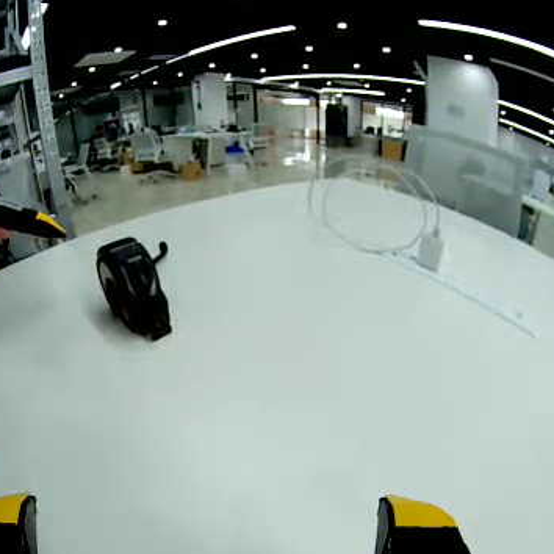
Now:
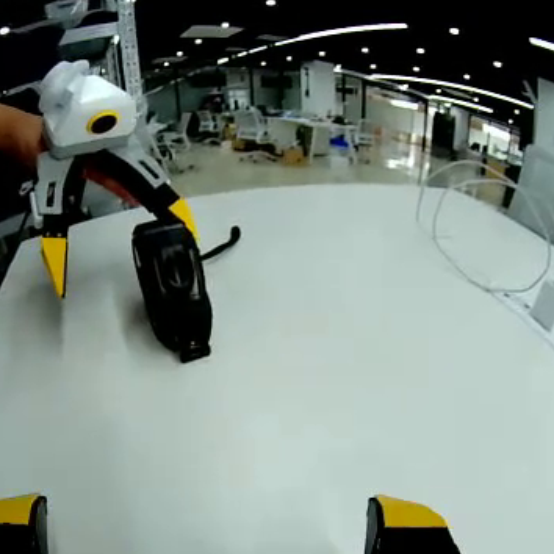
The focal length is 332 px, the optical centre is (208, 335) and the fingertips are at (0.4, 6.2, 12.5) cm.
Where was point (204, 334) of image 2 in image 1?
[165, 318]
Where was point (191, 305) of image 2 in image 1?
[152, 299]
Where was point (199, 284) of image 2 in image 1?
[155, 282]
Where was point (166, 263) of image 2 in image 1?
[132, 269]
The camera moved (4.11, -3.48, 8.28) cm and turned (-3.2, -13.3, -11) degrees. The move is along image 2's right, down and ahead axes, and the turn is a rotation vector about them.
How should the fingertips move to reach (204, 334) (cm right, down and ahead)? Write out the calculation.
Match in image 1: (165, 318)
Lens distortion: small
Corrected for the turn = (165, 318) rotated by (3.2, 13.3, 11) degrees = (248, 299)
Shift in x = 248 - 204 = 44 px
Pixels from centre = 248 - 208 = 40 px
Depth = (focal length × move right - pixels from centre × move ahead) / shift = (332 × 4.11 - 40 × 8.28) / 44 = (1364.52 - 331.2) / 44 = 1033.32 / 44 = 23.5 cm
Right of the camera = (x - centre x) × depth / focal length = (204 - 208) × 23.5 / 332 = -0.3 cm
Down from the camera = (y - centre y) × depth / focal length = (334 - 335) × 23.5 / 332 = -0.1 cm
From the fingertips = (right, down, depth) - fingertips = (-0.3, -0.1, 23.5) - (0.4, 6.2, 12.5) = (-0.7, -6.3, 11.0) cm
Between the fingers? no
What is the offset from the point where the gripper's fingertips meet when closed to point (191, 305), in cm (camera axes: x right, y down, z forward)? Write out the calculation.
Match in image 1: (152, 299)
Lens distortion: small
Corrected for the turn = (152, 299) rotated by (3.2, 13.3, 11) degrees = (239, 278)
Shift in x = 239 - 191 = 48 px
Pixels from centre = 239 - 208 = 31 px
Depth = (focal length × move right - pixels from centre × move ahead) / shift = (332 × 4.11 - 31 × 8.28) / 48 = (1364.52 - 256.68) / 48 = 1107.84 / 48 = 23.1 cm
Right of the camera = (x - centre x) × depth / focal length = (191 - 208) × 23.1 / 332 = -1.2 cm
Down from the camera = (y - centre y) × depth / focal length = (305 - 335) × 23.1 / 332 = -2.1 cm
From the fingertips = (right, down, depth) - fingertips = (-1.2, -2.1, 23.1) - (0.4, 6.2, 12.5) = (-1.6, -8.3, 10.6) cm
Between the fingers? no
